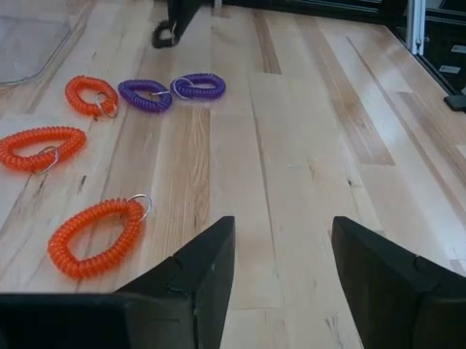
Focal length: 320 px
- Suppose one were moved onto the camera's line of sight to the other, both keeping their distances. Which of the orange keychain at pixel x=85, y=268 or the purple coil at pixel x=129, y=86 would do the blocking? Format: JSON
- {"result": "the orange keychain"}
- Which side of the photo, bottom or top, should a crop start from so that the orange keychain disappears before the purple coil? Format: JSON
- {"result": "bottom"}
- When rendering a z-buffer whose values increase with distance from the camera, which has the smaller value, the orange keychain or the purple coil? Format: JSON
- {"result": "the orange keychain"}
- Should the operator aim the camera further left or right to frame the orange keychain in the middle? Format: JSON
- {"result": "left"}
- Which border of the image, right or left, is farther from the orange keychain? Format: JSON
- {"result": "right"}
